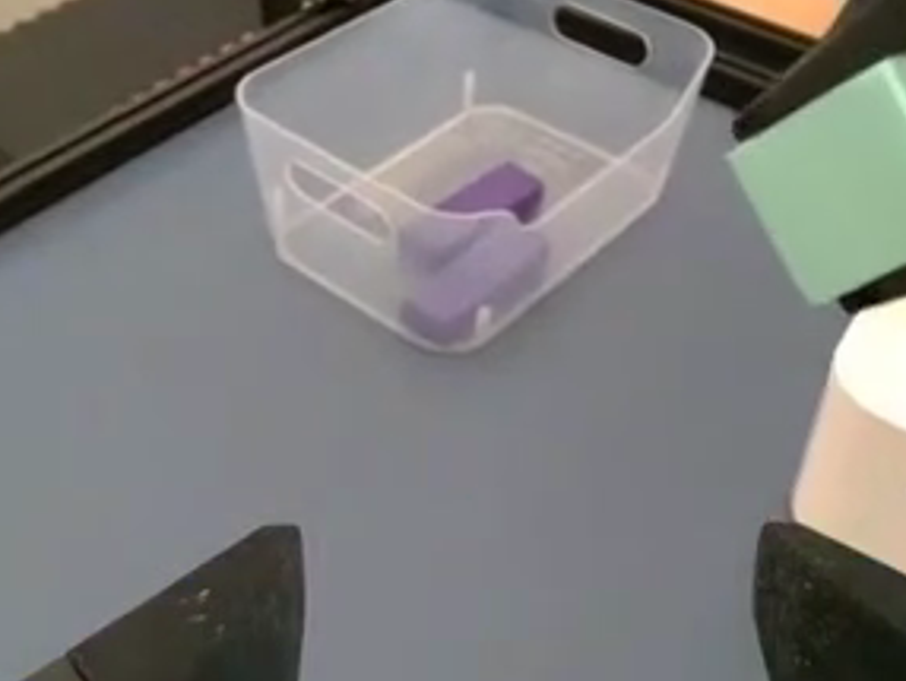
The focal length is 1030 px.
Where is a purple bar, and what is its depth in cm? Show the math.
Position in the image: (495, 273)
Edges: (422, 335), (538, 231)
Span in pixels = sqrt((538 - 422)**2 + (335 - 231)**2) = 156 px
Real span ~ 6.4 cm
Depth = focal length * real span / span in pixels = 1030 * 6.4 / 156 = 42.3 cm
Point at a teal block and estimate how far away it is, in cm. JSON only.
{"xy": [860, 182], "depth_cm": 16.6}
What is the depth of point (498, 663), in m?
0.343
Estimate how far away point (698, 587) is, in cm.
36.5
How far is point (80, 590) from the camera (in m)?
0.355
